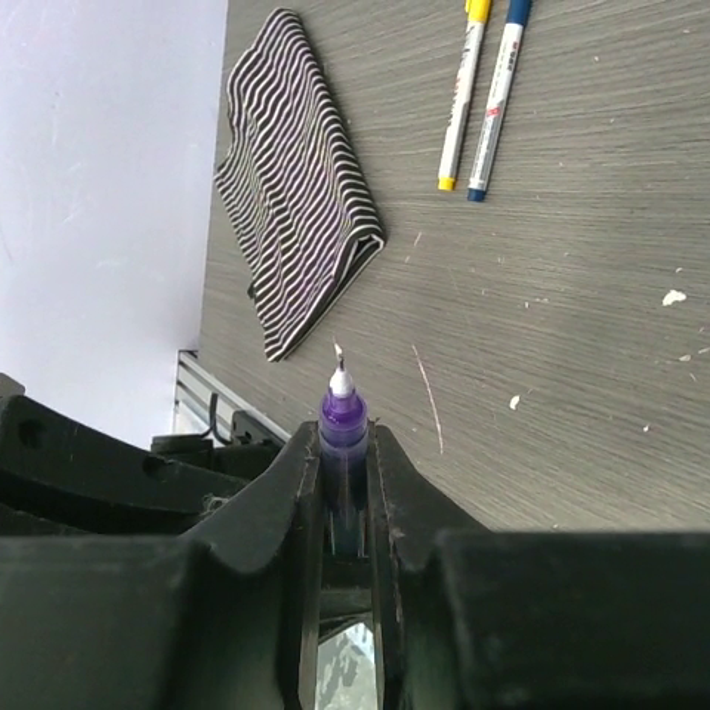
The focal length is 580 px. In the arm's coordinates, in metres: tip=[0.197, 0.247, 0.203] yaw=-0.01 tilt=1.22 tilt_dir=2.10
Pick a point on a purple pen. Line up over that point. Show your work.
Purple pen: at (343, 417)
Going straight down, the gripper lands at: (694, 416)
Offset right in the picture ≈ 0.032 m (measured in the arm's xy plane; from this camera angle, the point appears left of the landing spot)
Offset up in the picture ≈ 0.004 m
Picture right, in the arm's axes = (cos(yaw), sin(yaw)) = (cos(-0.01), sin(-0.01)) = (1.000, -0.010)
Picture up, in the arm's axes = (-sin(yaw), cos(yaw)) = (0.010, 1.000)
Move = offset right · picture right + offset up · picture up = 0.032 · (1.000, -0.010) + 0.004 · (0.010, 1.000) = (0.032, 0.004) m
Goal = tip + move = (0.197, 0.247) + (0.032, 0.004) = (0.229, 0.251) m
Distance to move = √(0.032² + 0.004²) = 0.032 m
Lined up before the move (within 0.02 m)? 0.032 ≥ 0.02, so no
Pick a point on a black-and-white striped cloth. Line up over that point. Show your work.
Black-and-white striped cloth: at (290, 181)
Going straight down, the gripper lands at: (694, 416)
Offset right in the picture ≈ -0.337 m
Offset up in the picture ≈ 0.210 m
Picture right, in the arm's axes = (cos(yaw), sin(yaw)) = (cos(-0.01), sin(-0.01)) = (1.000, -0.010)
Picture up, in the arm's axes = (-sin(yaw), cos(yaw)) = (0.010, 1.000)
Move = offset right · picture right + offset up · picture up = -0.337 · (1.000, -0.010) + 0.210 · (0.010, 1.000) = (-0.335, 0.213) m
Goal = tip + move = (0.197, 0.247) + (-0.335, 0.213) = (-0.138, 0.460) m
Distance to move = √((-0.335)² + 0.213²) = 0.397 m
Lined up before the move (within 0.02 m)? 0.397 ≥ 0.02, so no
